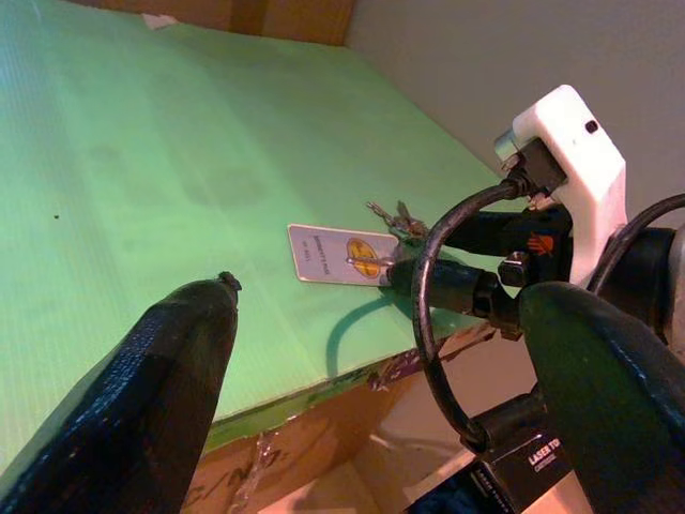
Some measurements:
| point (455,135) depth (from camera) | 0.542 metres. |
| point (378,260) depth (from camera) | 0.308 metres. |
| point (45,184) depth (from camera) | 0.252 metres. |
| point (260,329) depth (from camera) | 0.234 metres. |
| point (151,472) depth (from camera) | 0.061 metres. |
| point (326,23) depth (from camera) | 0.620 metres. |
